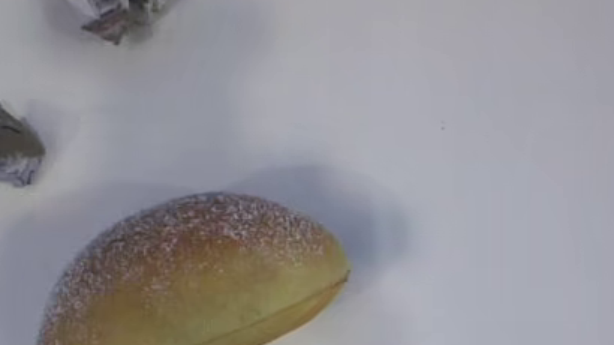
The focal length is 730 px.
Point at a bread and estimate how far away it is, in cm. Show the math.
Location: (187, 294)
Edges: (37, 340), (329, 231)
Apparent size = sqrt((329 - 37)^2 + (340 - 231)^2) = 312 px
True size ≈ 11.0 cm
Distance = focal length * true size / apparent size = 730 * 11.0 / 312 = 25.7 cm
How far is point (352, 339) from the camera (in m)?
0.315
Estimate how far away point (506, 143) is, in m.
0.329
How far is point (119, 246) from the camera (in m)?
0.251
